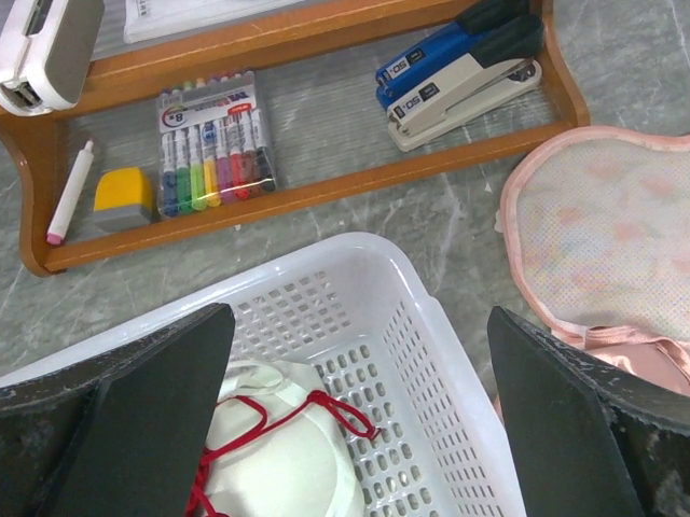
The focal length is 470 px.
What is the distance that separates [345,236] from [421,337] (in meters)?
0.077

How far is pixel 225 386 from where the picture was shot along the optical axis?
0.342m

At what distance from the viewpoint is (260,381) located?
34.6cm

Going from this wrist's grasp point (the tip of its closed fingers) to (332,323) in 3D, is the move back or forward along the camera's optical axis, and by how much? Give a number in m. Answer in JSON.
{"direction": "forward", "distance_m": 0.199}

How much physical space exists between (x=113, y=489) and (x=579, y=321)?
13.59 inches

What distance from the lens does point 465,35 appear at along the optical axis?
38.9cm

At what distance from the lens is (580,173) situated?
1.291 ft

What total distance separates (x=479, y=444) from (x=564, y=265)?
7.56 inches

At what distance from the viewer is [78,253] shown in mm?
417

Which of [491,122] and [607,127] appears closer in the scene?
[607,127]

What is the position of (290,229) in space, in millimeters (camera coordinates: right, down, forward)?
(-47, -25, 420)

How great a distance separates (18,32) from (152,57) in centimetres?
7.0

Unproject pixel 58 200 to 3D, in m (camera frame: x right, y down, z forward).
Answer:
(-0.264, -0.053, 0.447)

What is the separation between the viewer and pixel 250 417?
33.6 cm

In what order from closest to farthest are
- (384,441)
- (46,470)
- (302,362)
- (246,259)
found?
1. (46,470)
2. (384,441)
3. (302,362)
4. (246,259)

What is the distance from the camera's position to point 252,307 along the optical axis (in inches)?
11.95

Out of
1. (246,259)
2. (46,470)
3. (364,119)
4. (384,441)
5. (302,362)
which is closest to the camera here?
(46,470)

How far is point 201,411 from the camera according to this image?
126 mm

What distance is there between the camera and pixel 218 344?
0.458 ft

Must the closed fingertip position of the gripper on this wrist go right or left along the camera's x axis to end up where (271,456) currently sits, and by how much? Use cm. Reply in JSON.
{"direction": "left", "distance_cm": 5.4}

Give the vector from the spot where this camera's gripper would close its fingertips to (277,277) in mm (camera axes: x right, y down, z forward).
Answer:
(-46, -7, 141)

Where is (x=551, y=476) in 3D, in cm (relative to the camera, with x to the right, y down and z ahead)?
(4.3, 4.5, 9.2)

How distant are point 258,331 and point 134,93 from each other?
0.292 metres

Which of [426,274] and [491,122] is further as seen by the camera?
[491,122]

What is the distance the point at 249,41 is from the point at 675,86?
0.387 metres

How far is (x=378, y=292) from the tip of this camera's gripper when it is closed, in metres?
0.161
